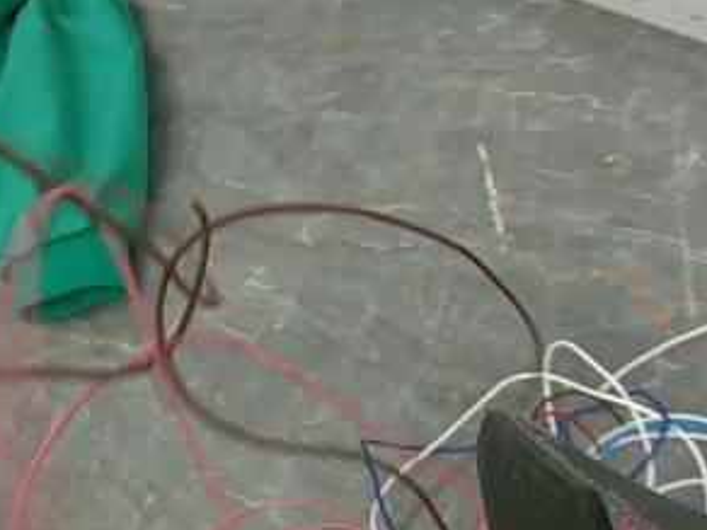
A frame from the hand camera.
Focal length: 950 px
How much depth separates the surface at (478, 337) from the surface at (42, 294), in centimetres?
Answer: 8.6
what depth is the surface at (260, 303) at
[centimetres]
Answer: 49.3
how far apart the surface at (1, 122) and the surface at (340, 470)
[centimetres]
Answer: 32.0
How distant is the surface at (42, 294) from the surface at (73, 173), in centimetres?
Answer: 7.5
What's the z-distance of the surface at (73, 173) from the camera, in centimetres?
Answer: 54.3
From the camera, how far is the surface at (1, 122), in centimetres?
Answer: 57.6
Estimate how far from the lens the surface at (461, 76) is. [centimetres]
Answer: 52.2
